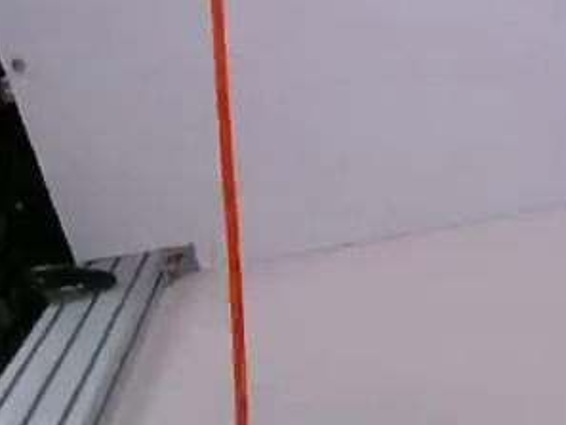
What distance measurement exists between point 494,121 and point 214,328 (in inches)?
15.33

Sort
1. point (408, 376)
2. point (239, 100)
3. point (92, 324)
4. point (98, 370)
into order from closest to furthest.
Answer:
point (408, 376) → point (98, 370) → point (92, 324) → point (239, 100)

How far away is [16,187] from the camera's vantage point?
205.4cm

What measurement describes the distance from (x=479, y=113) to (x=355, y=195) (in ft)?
0.553

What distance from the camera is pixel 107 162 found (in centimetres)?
90.1

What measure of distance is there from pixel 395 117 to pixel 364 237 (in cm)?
15.3

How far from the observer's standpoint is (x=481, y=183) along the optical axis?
2.881ft

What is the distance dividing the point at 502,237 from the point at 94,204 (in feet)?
1.605

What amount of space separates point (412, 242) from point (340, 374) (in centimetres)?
25.1

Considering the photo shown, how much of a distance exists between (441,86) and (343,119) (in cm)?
11.3

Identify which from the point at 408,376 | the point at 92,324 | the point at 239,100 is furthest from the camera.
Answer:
the point at 239,100

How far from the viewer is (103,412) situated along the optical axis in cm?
68.6

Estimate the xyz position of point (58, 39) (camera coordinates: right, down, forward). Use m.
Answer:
(-0.253, -0.194, 0.846)

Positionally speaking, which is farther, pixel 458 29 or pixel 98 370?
pixel 458 29

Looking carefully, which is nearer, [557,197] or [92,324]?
[92,324]

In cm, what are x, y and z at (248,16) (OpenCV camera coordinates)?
(-3.7, -21.2, 82.0)

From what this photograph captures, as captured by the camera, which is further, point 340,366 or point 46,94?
point 46,94

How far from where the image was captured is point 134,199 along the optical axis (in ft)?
3.006

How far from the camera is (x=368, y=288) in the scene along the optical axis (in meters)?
0.813

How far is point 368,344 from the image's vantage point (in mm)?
719

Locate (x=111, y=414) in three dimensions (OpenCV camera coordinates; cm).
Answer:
(-16.3, 19.2, 70.1)

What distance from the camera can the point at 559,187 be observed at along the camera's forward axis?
87.5 cm

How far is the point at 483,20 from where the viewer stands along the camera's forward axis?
31.77 inches
